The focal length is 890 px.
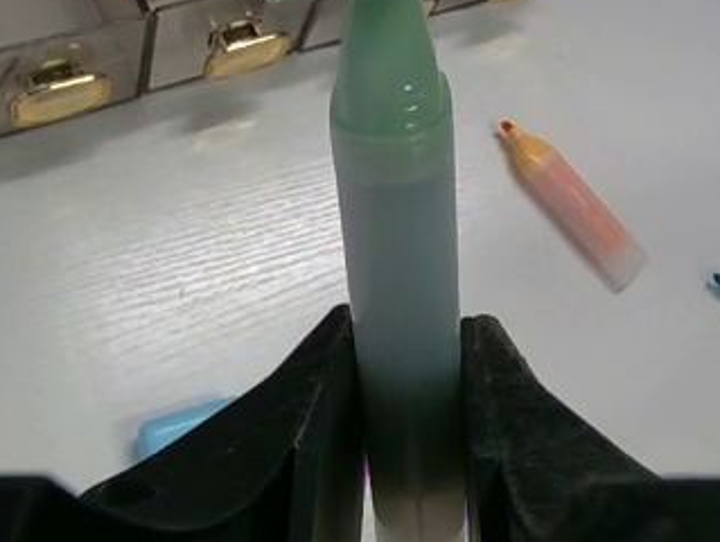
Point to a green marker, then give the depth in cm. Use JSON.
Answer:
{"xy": [396, 220], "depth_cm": 10.1}

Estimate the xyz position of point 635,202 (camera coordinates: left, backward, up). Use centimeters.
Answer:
(-14.8, -46.3, 3.7)

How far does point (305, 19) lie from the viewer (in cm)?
40.3

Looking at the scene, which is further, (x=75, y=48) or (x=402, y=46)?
(x=75, y=48)

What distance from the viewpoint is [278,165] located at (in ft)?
1.348

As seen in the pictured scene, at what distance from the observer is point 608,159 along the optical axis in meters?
0.467

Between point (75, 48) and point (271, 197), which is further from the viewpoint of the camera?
point (271, 197)

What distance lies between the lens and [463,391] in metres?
0.104

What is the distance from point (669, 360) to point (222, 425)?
38.3cm

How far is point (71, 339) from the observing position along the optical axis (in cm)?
36.0

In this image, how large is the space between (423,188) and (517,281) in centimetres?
33.4

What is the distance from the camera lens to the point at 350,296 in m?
0.113

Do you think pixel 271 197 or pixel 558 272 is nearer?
pixel 271 197

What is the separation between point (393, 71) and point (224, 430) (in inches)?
1.62

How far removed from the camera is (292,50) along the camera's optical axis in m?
0.428

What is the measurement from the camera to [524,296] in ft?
1.391

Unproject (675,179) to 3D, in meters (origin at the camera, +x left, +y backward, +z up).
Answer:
(-0.176, -0.476, 0.051)

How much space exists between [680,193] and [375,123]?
1.374 feet
